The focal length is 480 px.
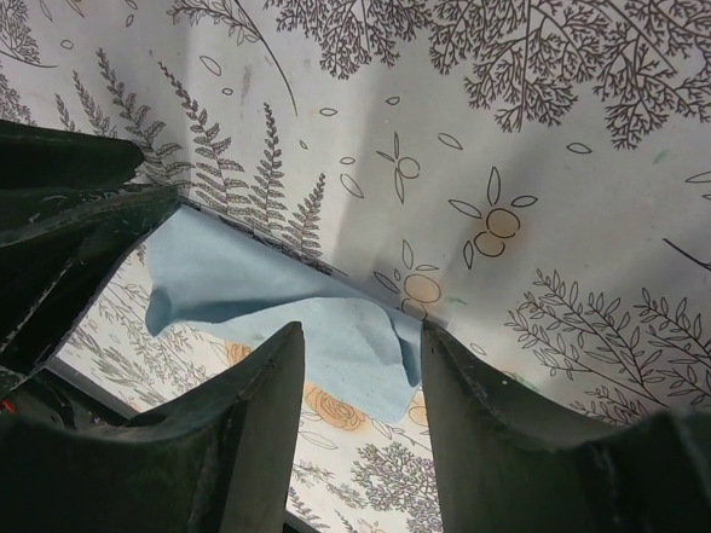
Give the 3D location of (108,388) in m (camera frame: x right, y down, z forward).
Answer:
(-0.162, 0.080, 0.311)

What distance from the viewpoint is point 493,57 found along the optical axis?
115 mm

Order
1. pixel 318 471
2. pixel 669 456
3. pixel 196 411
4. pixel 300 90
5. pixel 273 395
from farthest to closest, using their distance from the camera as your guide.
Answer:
pixel 318 471 → pixel 300 90 → pixel 273 395 → pixel 196 411 → pixel 669 456

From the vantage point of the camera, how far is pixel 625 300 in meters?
0.129

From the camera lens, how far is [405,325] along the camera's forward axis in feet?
0.541

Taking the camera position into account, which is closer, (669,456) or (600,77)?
(669,456)

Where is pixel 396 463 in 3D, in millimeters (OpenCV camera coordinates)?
(18, 89, 212)

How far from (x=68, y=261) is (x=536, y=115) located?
5.54 inches

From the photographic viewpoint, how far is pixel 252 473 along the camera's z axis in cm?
8.5

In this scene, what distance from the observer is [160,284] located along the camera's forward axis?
0.219 metres

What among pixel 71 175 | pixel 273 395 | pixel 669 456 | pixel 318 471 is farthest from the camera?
pixel 318 471

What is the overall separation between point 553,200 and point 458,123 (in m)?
0.032

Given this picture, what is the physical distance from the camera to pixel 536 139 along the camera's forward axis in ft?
0.393

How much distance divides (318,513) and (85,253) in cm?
19.5

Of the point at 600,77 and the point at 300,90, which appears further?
the point at 300,90

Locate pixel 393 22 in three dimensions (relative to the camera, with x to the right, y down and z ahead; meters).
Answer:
(0.010, -0.063, 0.122)

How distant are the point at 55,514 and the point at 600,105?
4.85 inches

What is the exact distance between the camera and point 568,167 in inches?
4.70

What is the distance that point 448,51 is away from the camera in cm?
11.9

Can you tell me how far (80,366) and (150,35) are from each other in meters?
0.240

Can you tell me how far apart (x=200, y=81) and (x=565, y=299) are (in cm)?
13.5

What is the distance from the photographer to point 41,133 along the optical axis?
0.148 m

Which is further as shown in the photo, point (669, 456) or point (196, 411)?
point (196, 411)
